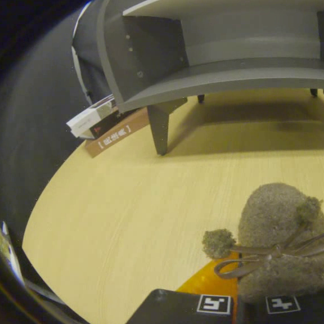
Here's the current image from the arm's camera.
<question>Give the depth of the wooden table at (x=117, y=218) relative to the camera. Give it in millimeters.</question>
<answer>266</answer>
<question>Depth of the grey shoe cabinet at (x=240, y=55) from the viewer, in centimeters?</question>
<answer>37.7</answer>
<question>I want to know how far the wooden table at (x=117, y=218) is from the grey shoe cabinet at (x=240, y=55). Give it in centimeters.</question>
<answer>49.1</answer>
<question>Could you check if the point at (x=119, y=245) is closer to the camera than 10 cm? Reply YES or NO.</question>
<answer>NO</answer>
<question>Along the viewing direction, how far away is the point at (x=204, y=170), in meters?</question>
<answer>0.269</answer>
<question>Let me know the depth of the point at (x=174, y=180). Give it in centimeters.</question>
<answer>27.9</answer>
